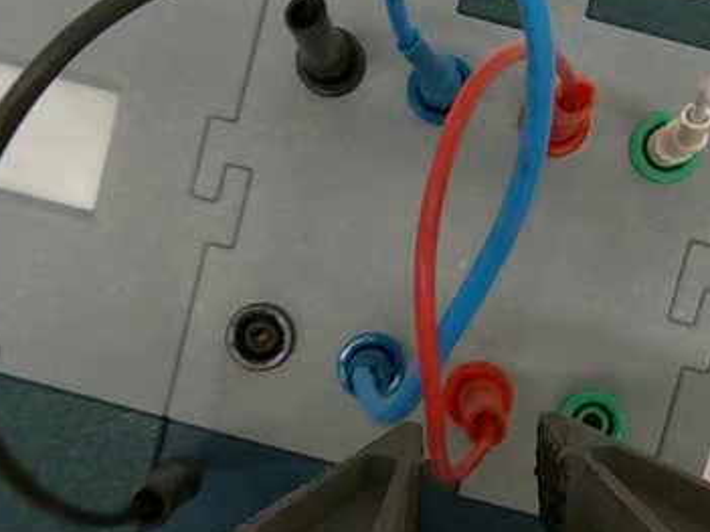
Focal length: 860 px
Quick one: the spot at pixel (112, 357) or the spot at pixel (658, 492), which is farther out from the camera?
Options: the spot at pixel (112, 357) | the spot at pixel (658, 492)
the spot at pixel (112, 357)
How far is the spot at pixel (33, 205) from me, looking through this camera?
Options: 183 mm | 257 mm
183 mm
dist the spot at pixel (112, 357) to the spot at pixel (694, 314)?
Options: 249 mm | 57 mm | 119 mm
119 mm
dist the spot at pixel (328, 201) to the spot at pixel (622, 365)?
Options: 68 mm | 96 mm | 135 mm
68 mm
